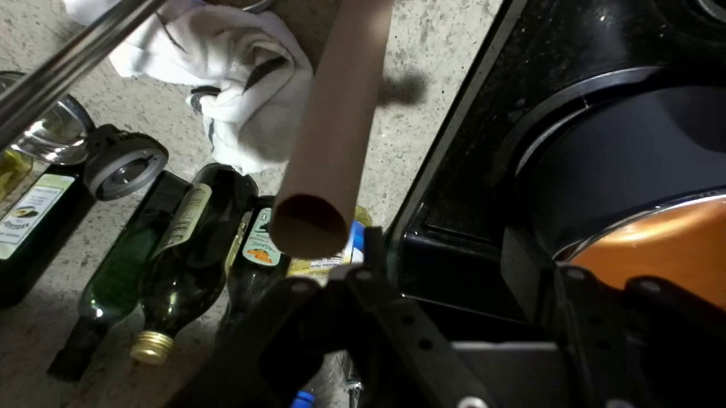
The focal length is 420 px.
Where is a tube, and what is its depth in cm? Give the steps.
Position in the image: (340, 119)
Edge pixels: (303, 119), (369, 134)
Apparent size = √((369 − 303)² + (134 − 119)²) = 68 px
Real size ≈ 3.7 cm
Depth = focal length × real size ÷ apparent size = 420 × 3.7 ÷ 68 = 22.9 cm
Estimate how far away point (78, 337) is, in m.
0.433
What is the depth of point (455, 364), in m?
0.080
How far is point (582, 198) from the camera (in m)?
0.338
